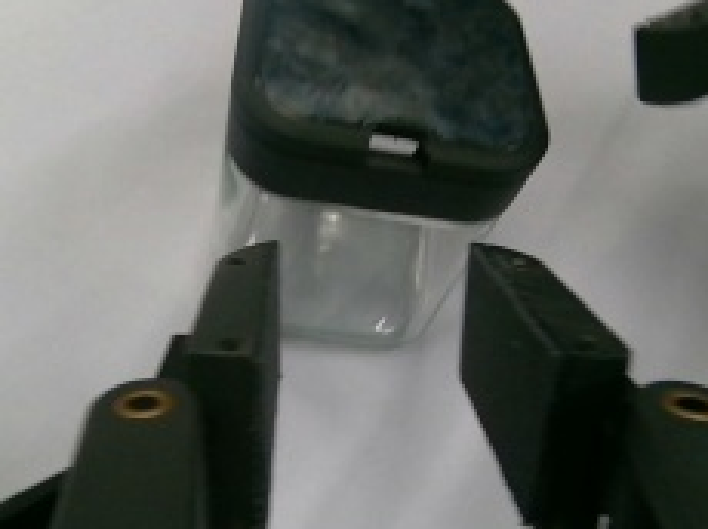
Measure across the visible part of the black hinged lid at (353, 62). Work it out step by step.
Real size ≈ 6.9 cm
Endpoints: (237, 46), (533, 88)
Size in pixels = sqrt((533 - 237)^2 + (88 - 46)^2) = 299 px
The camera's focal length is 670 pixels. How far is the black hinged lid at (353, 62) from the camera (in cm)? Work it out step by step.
Distance from the camera = focal length * real size / size in pixels = 670 * 6.9 / 299 = 15.5 cm
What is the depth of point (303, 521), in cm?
17.9
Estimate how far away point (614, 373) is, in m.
0.075
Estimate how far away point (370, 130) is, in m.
0.140
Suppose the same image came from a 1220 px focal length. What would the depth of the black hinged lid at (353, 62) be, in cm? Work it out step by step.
Distance from the camera = focal length * real size / size in pixels = 1220 * 6.9 / 299 = 28.2 cm
